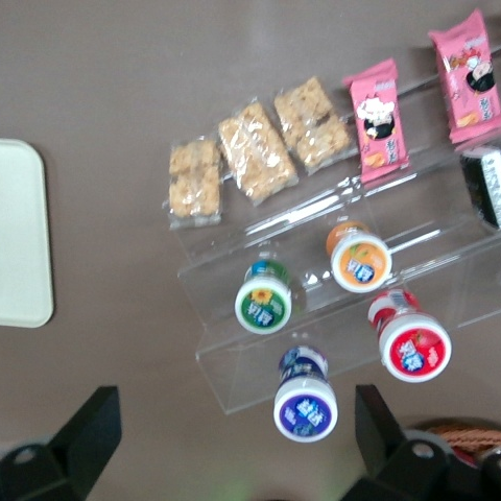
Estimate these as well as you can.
**Question:** How long is a straight line from the fingertips to the green gum seen at [262, 297]? (Unit: centimetres)
**Answer:** 23 cm

**Question:** Where does the orange-lidded bottle seen at [358, 258] lie vertically with respect to the gripper's line of approach, according to the wrist camera? (Unit: centimetres)
**Answer:** Up: 2 cm

**Question:** How much reach is still needed along the approach axis to get level with the orange-lidded bottle seen at [358, 258]? (Unit: centimetres)
**Answer:** 22 cm

**Question:** Tell me if the orange-lidded bottle seen at [358, 258] is further right than the fingers. Write 1 for yes and 0 for no.
**Answer:** 1

